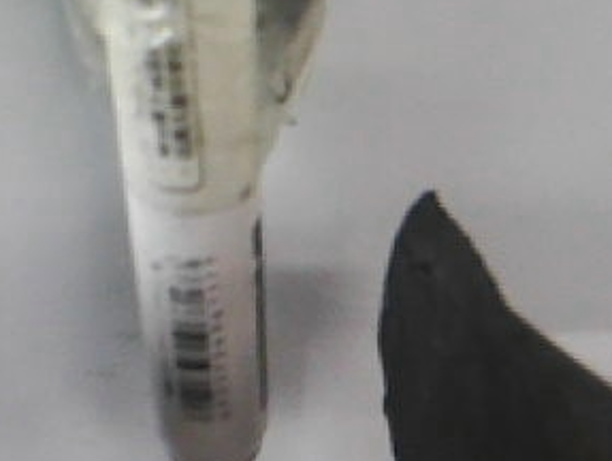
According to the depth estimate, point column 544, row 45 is 13.3 cm from the camera.
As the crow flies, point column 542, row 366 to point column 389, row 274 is 3.7 cm.
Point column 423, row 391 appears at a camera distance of 12.2 cm.
